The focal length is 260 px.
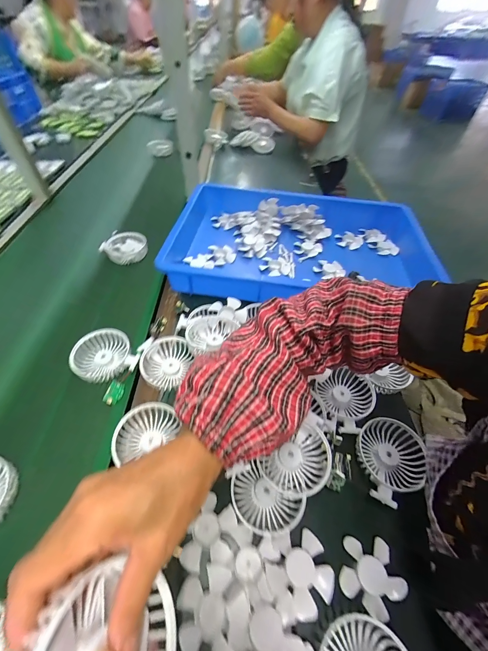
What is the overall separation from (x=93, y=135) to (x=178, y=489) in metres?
1.38

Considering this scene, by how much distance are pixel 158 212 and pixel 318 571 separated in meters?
1.16

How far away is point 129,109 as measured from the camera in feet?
4.41

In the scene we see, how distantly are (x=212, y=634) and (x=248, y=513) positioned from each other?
4.04 inches

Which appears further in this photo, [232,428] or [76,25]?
[76,25]

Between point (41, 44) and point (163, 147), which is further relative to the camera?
point (41, 44)

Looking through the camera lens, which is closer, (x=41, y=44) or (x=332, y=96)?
(x=332, y=96)

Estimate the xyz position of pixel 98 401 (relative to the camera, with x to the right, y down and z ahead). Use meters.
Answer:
(-0.323, 0.168, 0.585)

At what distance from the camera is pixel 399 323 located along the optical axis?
0.23 meters

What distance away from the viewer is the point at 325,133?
3.323ft

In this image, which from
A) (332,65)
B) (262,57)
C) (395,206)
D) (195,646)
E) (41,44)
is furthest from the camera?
(41,44)

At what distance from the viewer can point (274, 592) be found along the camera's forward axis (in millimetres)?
272

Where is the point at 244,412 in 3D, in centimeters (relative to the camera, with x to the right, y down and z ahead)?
(0.0, 6.5, 19.7)

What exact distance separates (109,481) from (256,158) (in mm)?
1174

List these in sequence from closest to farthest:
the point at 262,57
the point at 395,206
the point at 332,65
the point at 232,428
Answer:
the point at 232,428 < the point at 395,206 < the point at 332,65 < the point at 262,57

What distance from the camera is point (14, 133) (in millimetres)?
648

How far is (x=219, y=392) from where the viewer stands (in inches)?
7.80

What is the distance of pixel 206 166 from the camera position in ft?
3.67

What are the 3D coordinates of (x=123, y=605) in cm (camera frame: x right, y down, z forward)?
(-6.9, 16.1, 15.1)

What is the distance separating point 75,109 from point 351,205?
55.99 inches

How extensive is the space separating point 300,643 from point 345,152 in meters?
1.43

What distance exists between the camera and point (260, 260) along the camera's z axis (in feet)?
2.04

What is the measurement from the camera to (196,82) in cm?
171.7
